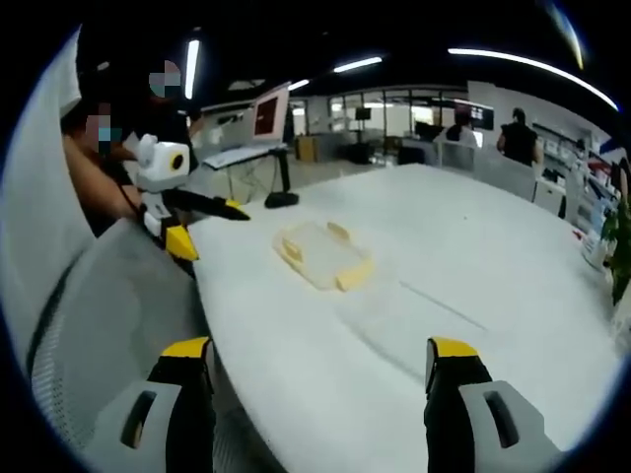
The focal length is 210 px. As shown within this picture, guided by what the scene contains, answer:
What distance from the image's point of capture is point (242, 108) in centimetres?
430.5

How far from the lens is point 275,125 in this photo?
2.217 ft

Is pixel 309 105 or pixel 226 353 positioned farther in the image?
pixel 309 105

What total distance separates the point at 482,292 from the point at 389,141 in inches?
212.50

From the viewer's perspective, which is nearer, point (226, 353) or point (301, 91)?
point (226, 353)

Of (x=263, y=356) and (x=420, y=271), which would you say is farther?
(x=420, y=271)

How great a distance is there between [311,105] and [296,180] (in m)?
2.793

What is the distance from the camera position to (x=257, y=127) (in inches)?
31.19

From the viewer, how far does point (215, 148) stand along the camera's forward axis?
446.1 centimetres

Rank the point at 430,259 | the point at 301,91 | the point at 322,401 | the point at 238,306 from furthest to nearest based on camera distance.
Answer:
the point at 301,91, the point at 430,259, the point at 238,306, the point at 322,401

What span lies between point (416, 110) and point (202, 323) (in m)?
5.668

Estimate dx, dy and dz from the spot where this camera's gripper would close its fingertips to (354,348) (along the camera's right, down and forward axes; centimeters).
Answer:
(2.8, 6.1, 7.7)

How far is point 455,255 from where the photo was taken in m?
0.324

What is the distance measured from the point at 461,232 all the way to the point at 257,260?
1.437ft

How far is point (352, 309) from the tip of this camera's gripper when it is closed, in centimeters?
13.2

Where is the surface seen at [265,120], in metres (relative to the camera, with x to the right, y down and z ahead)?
(-0.214, -0.494, 0.729)

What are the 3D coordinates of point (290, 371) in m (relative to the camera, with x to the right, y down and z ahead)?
(-0.029, 0.134, 0.185)

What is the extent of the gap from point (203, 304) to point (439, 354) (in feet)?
0.992

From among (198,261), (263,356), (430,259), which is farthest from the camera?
(198,261)

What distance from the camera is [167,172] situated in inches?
8.58

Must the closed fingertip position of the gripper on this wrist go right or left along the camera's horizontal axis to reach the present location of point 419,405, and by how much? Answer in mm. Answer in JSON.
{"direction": "right", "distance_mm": 85}

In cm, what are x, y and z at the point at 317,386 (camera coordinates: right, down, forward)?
(0.0, 14.2, 16.9)

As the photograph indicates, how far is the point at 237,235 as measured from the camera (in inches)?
17.66

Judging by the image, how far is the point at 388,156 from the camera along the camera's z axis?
15.625 ft

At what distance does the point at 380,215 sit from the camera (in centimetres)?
48.5

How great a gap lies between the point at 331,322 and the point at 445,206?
492 mm

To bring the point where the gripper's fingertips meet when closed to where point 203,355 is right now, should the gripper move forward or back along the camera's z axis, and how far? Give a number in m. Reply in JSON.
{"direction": "back", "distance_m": 0.050}
